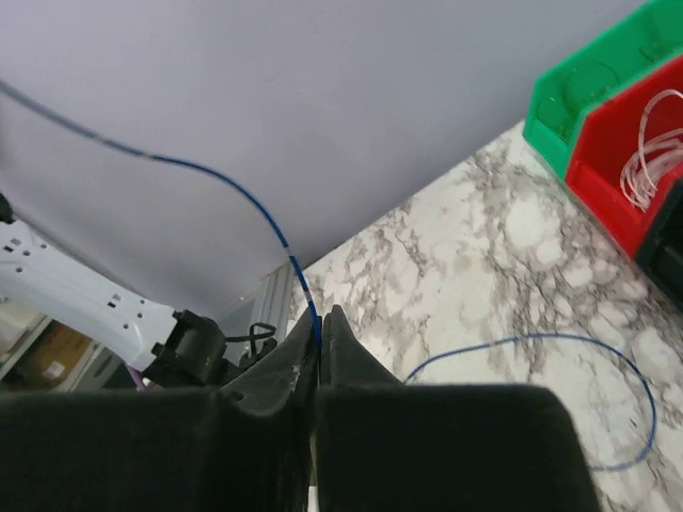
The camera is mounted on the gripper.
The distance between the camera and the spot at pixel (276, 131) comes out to 25 inches.
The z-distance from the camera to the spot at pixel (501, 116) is 24 inches.
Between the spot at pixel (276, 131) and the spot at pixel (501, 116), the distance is 13 inches.
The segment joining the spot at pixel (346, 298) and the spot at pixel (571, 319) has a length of 12 inches.
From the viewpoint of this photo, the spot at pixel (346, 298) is 22 inches away.
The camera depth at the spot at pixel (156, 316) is 18 inches.
